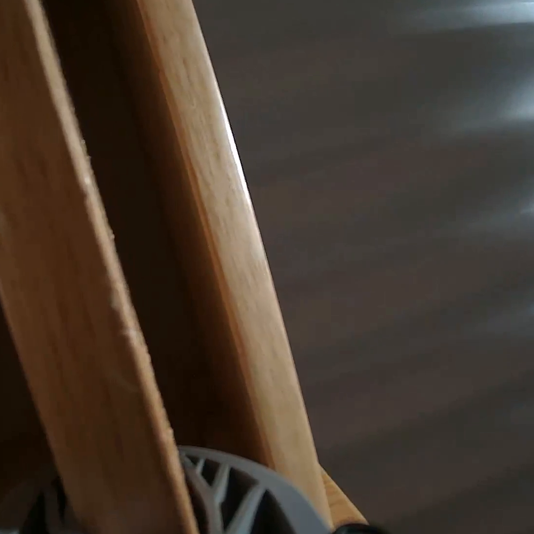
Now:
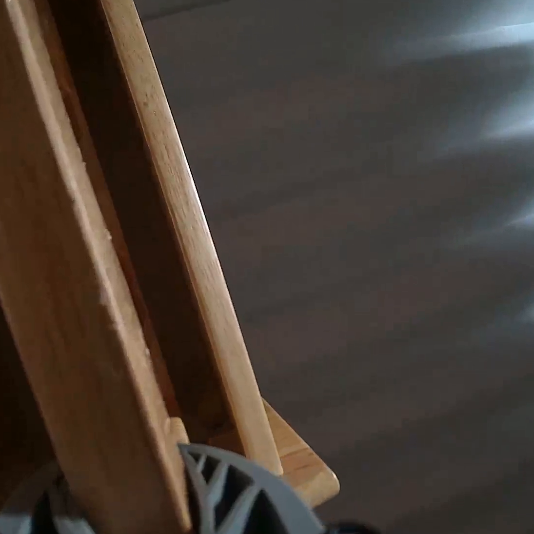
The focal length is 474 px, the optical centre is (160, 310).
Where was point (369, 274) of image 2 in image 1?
[377, 259]
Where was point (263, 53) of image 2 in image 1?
[271, 13]
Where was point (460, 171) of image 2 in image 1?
[477, 152]
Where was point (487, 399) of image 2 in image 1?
[492, 395]
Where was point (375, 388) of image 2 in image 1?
[378, 381]
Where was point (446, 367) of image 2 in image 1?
[452, 360]
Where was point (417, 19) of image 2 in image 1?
out of view
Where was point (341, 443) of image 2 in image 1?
[339, 437]
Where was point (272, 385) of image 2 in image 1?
hidden
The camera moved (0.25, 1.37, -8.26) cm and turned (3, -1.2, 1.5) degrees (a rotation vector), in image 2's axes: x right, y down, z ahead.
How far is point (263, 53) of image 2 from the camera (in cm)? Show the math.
Same point in image 1: (271, 13)
Lens distortion: too large to triangulate
Depth ~ 102.1 cm
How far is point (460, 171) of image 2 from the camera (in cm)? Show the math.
Same point in image 1: (477, 152)
Lens distortion: too large to triangulate
Depth ~ 107.6 cm
